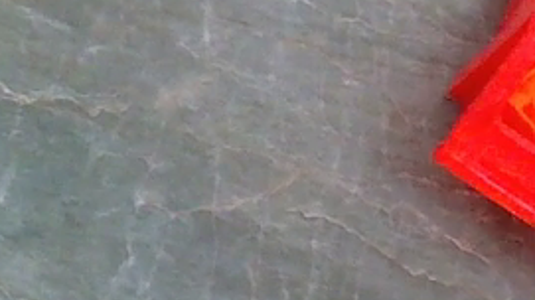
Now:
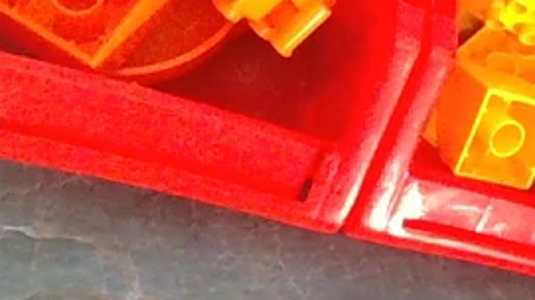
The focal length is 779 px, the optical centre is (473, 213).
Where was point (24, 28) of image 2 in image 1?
[521, 118]
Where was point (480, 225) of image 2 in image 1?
out of view
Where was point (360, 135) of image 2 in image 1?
out of view
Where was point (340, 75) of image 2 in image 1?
out of view
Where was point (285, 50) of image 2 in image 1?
out of view
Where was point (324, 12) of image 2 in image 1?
out of view
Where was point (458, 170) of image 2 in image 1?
out of view
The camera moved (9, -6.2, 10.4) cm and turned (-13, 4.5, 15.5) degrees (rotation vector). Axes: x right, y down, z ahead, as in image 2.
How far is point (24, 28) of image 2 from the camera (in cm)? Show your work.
Same point in image 1: (521, 118)
Lens distortion: too large to triangulate
Depth ≈ 20.0 cm
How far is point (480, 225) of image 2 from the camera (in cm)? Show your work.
Same point in image 1: out of view, so can't triangulate
Depth ≈ 26.4 cm
